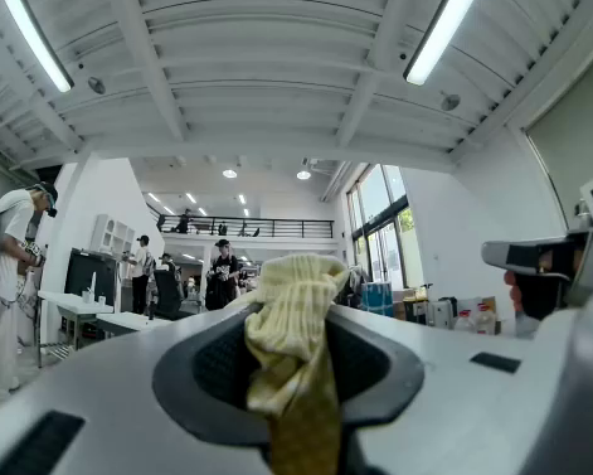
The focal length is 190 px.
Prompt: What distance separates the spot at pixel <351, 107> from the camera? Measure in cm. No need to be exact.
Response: roughly 164 centimetres

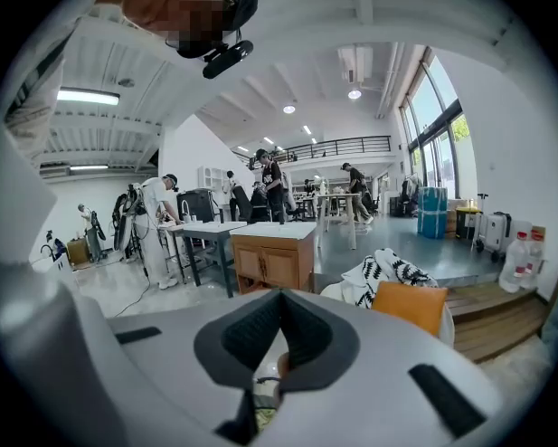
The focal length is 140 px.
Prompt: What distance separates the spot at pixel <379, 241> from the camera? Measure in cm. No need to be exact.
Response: roughly 194 centimetres

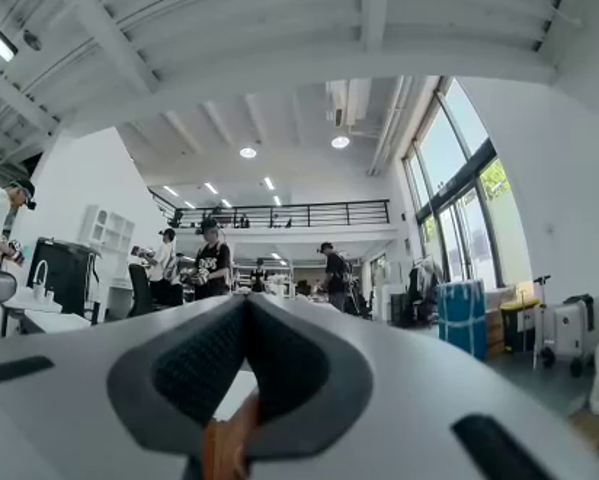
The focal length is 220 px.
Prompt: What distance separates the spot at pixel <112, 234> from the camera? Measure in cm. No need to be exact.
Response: roughly 314 centimetres

